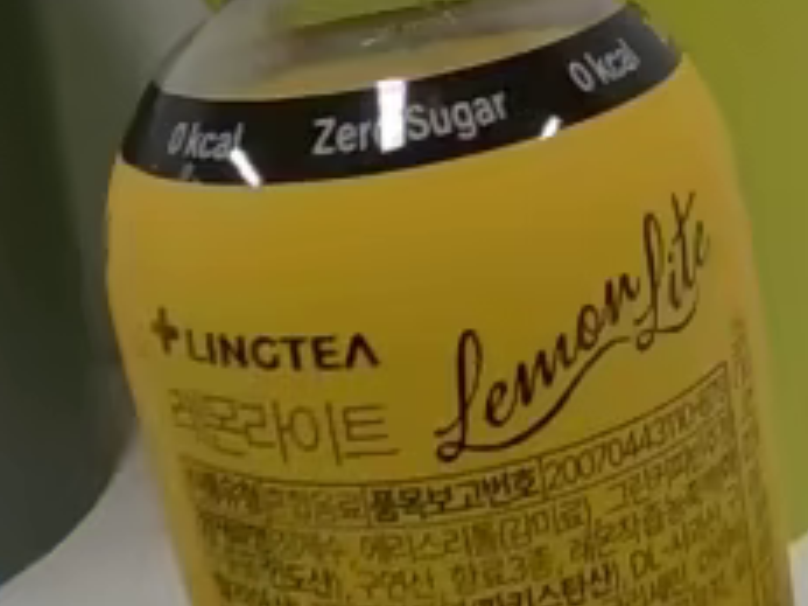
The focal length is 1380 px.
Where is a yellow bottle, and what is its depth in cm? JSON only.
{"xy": [442, 338], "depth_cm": 11.0}
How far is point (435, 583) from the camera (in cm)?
11.6
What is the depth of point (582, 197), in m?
0.112
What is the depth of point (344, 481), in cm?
11.4
